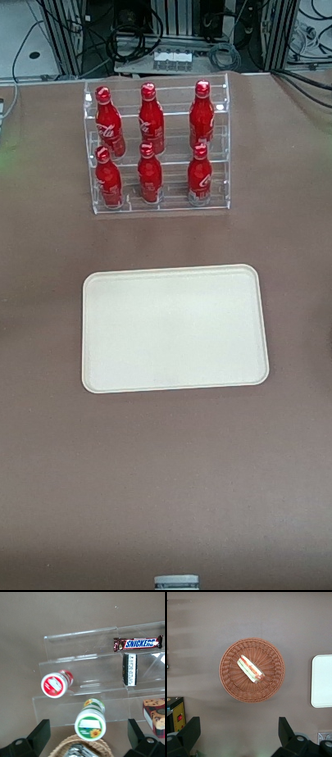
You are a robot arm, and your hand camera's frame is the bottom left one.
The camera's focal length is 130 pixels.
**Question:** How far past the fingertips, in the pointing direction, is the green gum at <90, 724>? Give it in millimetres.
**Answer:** Roughly 71 millimetres

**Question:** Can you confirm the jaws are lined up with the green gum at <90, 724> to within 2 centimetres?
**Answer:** No

